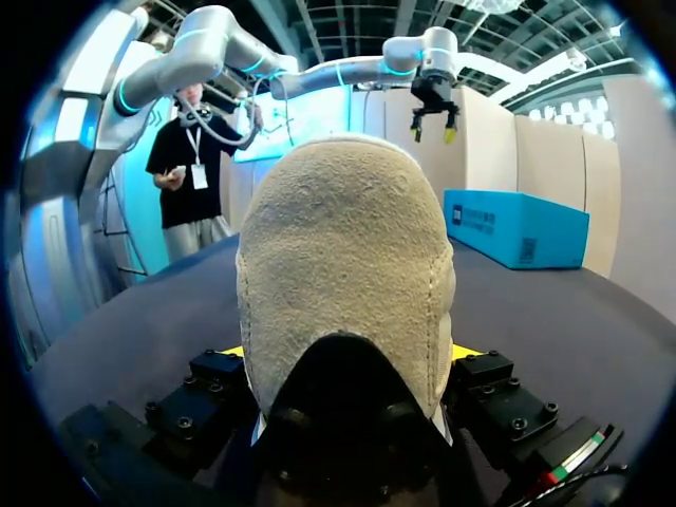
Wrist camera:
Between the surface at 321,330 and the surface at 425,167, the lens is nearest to the surface at 321,330.
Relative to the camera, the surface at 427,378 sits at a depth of 63mm.
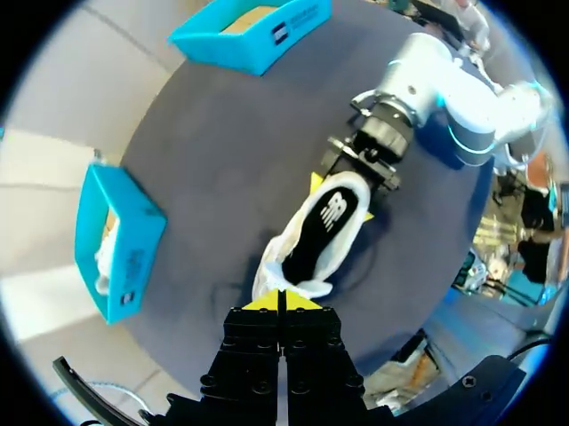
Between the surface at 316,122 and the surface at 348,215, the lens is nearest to the surface at 348,215.
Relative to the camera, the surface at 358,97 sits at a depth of 239mm.
